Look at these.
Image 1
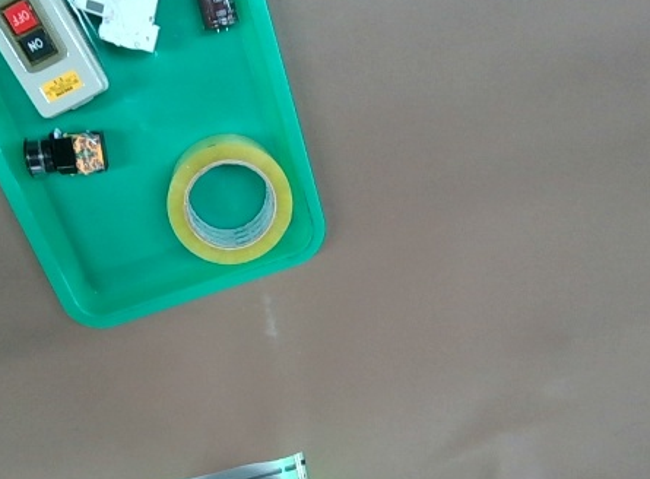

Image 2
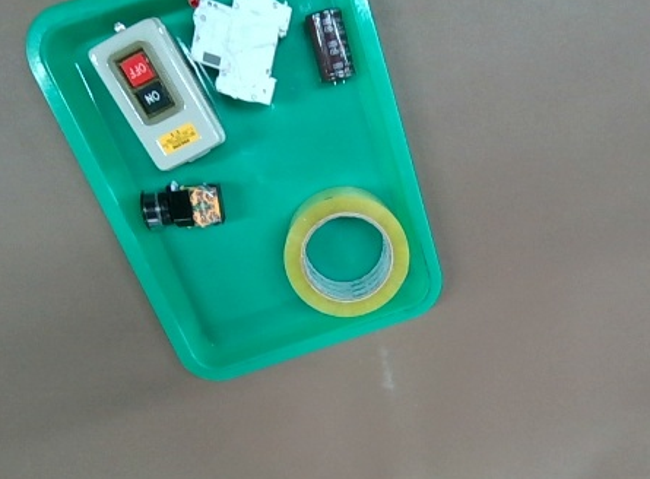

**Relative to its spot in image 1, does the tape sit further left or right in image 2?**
Right

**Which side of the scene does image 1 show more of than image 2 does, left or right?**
Right

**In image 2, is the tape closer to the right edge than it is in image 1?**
Yes

